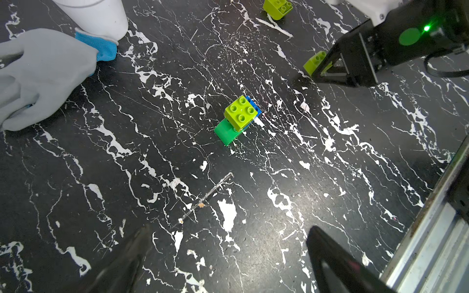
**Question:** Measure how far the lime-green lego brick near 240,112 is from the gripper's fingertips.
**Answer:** I'd put it at 147 millimeters.

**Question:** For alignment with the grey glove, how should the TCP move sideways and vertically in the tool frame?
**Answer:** Slide 252 millimeters to the left and 61 millimeters up.

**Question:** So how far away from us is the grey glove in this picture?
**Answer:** Close to 218 millimeters.

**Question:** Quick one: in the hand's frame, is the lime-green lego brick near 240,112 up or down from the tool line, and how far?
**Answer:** The TCP, moving up or down in the end effector's frame to center on the lime-green lego brick near 240,112, needs to go 26 millimeters up.

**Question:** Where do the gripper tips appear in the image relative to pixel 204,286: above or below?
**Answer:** In the image, the gripper tips are above pixel 204,286.

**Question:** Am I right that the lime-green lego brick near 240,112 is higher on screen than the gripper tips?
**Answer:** Yes.

